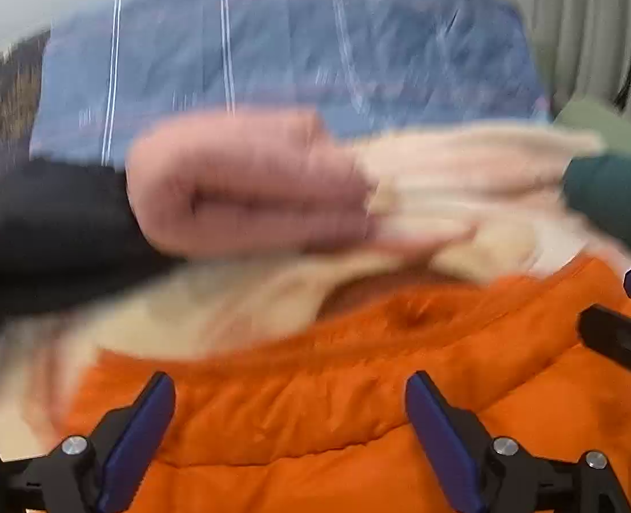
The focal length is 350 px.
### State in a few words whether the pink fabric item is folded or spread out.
Folded or rolled up

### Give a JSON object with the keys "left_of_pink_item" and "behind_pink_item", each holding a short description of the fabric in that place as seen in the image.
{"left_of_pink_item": "black fabric", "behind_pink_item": "blue cloth with white stripes"}

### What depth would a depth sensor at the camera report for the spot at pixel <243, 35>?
about 78.3 centimetres

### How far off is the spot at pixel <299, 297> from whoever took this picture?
about 27.3 centimetres

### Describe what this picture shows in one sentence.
Two dark gripper fingers are in front of a quilted orange item, with a bundled pink cloth, pale patterned fabric, dark fabric and a blue striped cloth behind it.

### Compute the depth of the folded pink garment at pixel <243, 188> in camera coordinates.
about 26.9 centimetres

